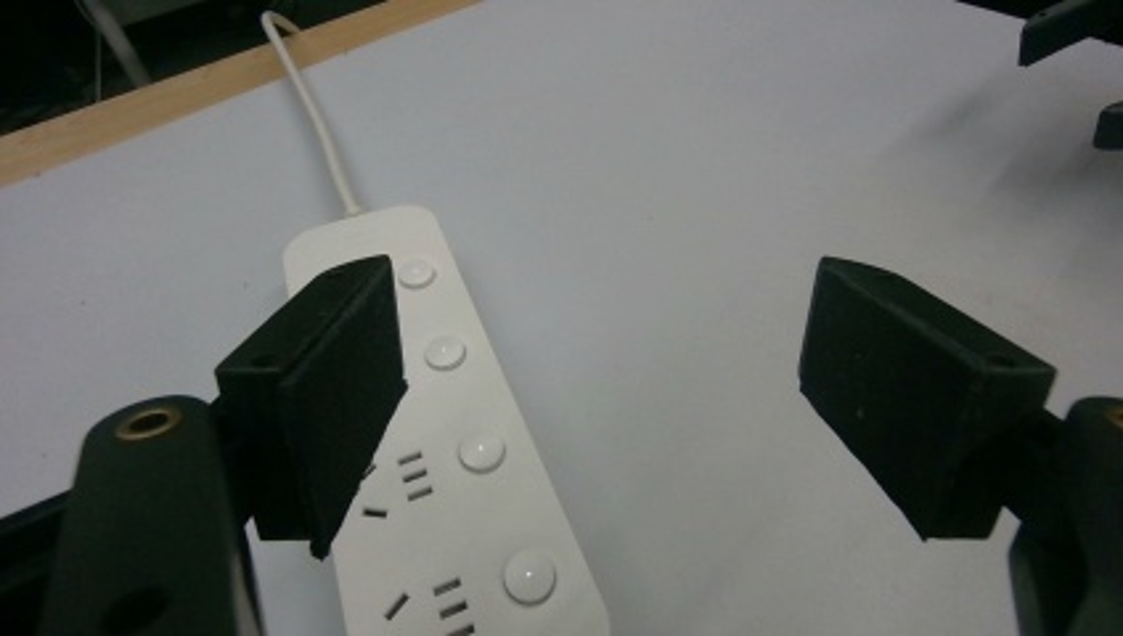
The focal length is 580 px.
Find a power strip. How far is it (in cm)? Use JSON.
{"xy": [462, 563], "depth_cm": 16.5}
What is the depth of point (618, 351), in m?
0.25
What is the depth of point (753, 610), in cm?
18.5
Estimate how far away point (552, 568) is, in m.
0.16
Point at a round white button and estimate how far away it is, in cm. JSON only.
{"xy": [531, 571], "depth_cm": 16.1}
